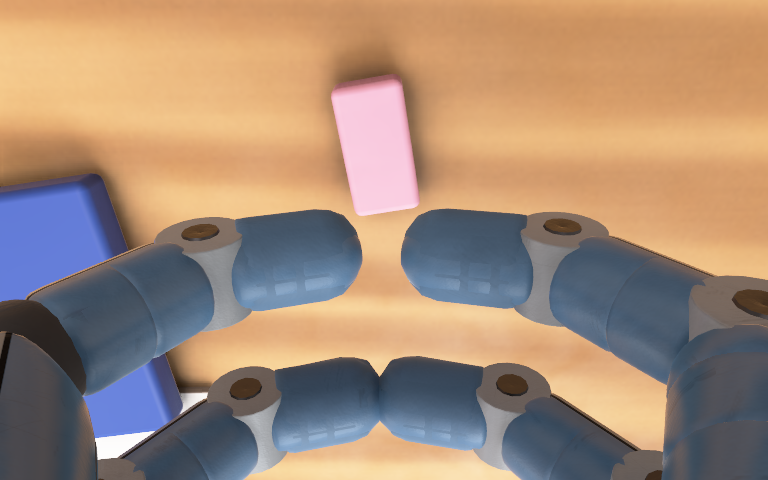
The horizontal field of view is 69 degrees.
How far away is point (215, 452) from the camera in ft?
0.348

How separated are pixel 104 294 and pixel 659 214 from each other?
219 millimetres

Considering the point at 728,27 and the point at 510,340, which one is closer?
the point at 728,27

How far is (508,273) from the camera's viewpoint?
10.0 cm

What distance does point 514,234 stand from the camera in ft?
0.330

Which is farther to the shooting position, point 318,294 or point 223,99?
point 223,99

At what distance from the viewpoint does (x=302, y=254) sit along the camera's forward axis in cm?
10.2

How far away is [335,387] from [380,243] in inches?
4.95

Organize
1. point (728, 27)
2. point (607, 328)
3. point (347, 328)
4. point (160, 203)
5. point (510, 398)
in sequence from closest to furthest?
point (607, 328), point (510, 398), point (728, 27), point (160, 203), point (347, 328)

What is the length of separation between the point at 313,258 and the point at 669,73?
0.174 meters

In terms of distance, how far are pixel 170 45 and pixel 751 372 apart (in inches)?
8.14

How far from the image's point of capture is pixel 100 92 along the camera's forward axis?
0.704ft

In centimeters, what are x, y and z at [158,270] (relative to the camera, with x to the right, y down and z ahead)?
(-3.7, 0.5, 9.1)

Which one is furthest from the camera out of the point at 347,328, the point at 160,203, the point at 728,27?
the point at 347,328

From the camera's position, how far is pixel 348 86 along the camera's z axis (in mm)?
200

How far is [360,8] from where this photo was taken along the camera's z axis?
7.93 inches

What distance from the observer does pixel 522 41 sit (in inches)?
8.11

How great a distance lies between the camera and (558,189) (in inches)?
9.07

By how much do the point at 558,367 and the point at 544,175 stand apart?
98 millimetres

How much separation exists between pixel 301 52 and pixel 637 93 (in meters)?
0.128

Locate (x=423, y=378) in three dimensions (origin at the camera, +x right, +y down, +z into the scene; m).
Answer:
(0.008, 0.030, 0.120)

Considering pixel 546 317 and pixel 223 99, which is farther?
pixel 223 99

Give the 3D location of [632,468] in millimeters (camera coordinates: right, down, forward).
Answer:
(43, 40, 97)
